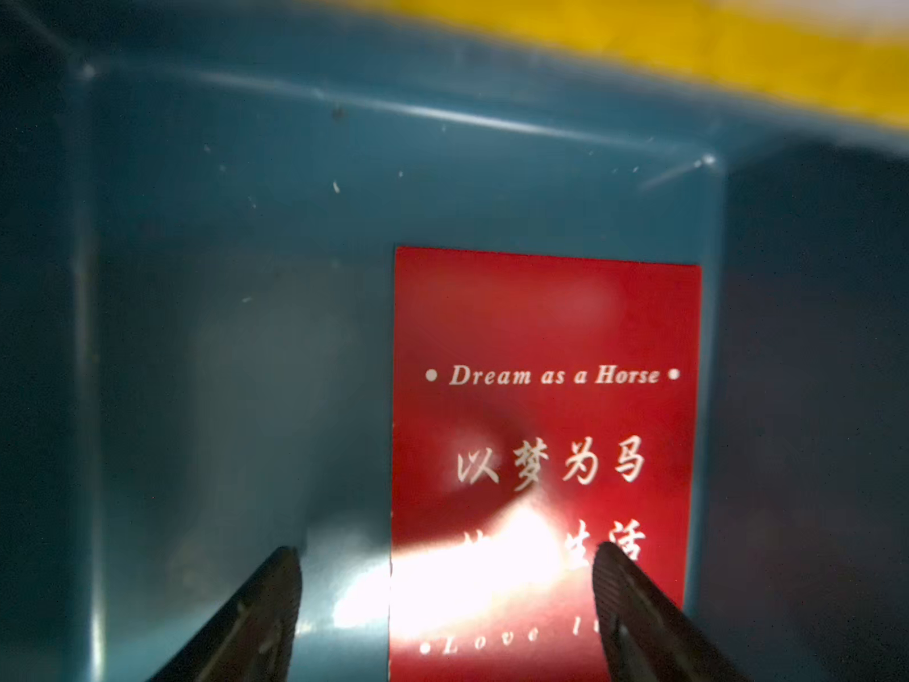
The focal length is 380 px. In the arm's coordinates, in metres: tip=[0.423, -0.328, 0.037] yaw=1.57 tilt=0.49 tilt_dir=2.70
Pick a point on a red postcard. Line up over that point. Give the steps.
Red postcard: pixel (546, 353)
Spot straight below the gripper: (426, 533)
Gap right in the image ≈ 0.035 m
Gap up in the image ≈ 0.047 m
Image right, in the arm's axes = (cos(yaw), sin(yaw)) = (cos(1.57), sin(1.57)) = (0.001, 1.000)
Image up, in the arm's axes = (-sin(yaw), cos(yaw)) = (-1.000, 0.001)
Move = gap right · image right + gap up · image up = 0.035 · (0.001, 1.000) + 0.047 · (-1.000, 0.001) = (-0.047, 0.035) m
New position = tip + move = (0.423, -0.328) + (-0.047, 0.035) = (0.376, -0.293) m
Distance to move = √((-0.047)² + 0.035²) = 0.059 m
Lined up already (within 0.02 m)? 0.059 ≥ 0.02, so no
